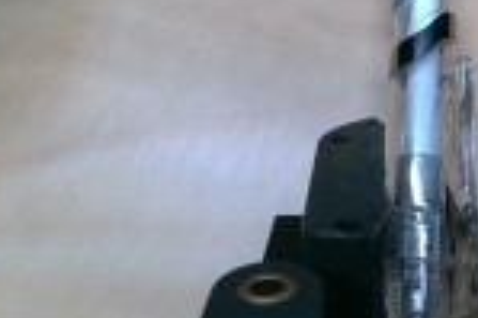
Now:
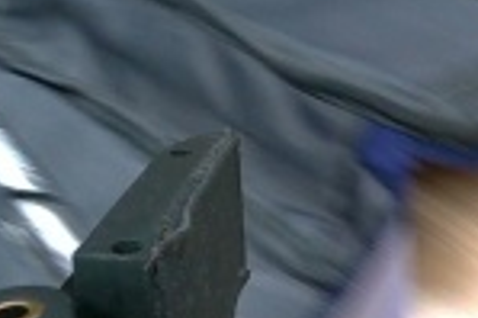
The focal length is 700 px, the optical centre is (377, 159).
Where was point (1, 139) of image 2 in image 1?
out of view
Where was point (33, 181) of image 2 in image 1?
out of view
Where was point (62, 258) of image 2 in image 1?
out of view
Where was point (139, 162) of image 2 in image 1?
out of view
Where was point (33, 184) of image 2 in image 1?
out of view
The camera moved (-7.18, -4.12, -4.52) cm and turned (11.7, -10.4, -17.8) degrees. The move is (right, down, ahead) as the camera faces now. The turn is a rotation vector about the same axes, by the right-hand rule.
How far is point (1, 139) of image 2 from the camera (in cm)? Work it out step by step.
Same point in image 1: out of view, so can't triangulate
Depth ≈ 20.4 cm
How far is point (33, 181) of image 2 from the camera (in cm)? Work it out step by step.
Same point in image 1: out of view, so can't triangulate
Depth ≈ 19.5 cm
